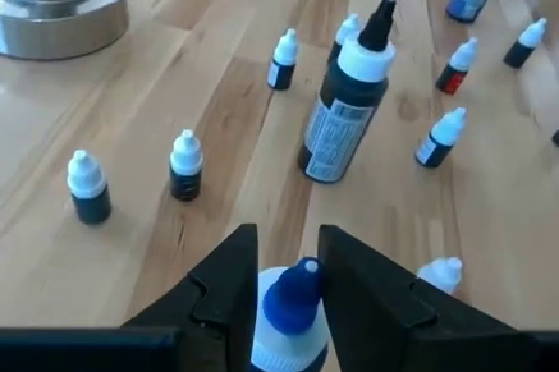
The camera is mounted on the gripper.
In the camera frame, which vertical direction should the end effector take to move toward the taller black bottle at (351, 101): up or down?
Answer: up
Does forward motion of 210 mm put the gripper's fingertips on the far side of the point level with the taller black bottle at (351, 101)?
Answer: Yep.
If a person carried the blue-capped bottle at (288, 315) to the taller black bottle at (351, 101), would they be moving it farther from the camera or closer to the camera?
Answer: farther
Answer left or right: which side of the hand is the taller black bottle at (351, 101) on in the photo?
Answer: right
